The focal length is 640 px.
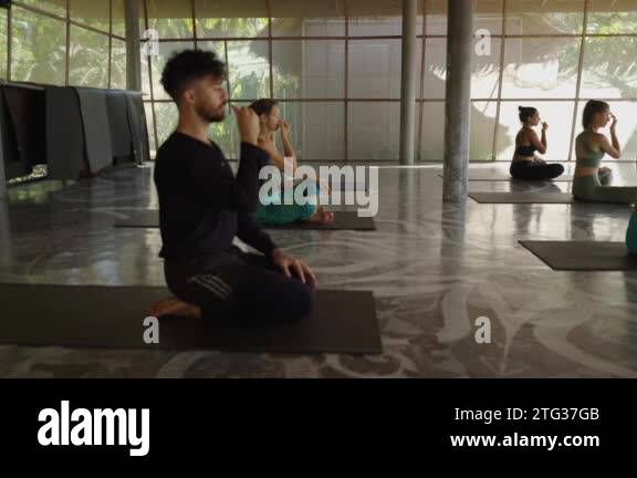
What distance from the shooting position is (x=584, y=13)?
15.3 m

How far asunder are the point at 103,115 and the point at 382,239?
7371mm

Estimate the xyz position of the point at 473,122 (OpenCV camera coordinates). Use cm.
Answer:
(396, -297, 1619)

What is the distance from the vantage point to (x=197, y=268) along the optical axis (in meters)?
3.41

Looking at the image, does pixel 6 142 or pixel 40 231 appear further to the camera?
pixel 6 142

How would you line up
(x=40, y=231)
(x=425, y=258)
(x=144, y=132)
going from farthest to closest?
(x=144, y=132) → (x=40, y=231) → (x=425, y=258)

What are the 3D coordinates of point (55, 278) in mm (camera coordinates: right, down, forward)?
(-1951, 292, 4723)

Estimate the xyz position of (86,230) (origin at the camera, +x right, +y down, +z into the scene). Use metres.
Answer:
(-2.40, -0.09, 6.60)

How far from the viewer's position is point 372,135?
643 inches

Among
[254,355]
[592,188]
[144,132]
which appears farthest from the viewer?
[144,132]

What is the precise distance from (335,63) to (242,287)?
1333 centimetres

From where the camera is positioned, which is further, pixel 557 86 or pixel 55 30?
pixel 557 86

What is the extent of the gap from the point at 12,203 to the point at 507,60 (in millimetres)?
12139

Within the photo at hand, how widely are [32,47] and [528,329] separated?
31.8 ft

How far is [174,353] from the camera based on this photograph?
327 cm

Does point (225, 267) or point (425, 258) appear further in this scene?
point (425, 258)

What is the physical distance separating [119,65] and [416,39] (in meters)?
6.96

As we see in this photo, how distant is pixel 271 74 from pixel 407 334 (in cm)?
1333

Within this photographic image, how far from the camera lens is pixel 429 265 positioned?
522cm

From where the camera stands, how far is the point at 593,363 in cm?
319

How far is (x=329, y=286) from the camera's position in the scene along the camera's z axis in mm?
4570

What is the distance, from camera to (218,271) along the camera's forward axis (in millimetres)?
3434

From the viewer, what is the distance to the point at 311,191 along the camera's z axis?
6922 millimetres
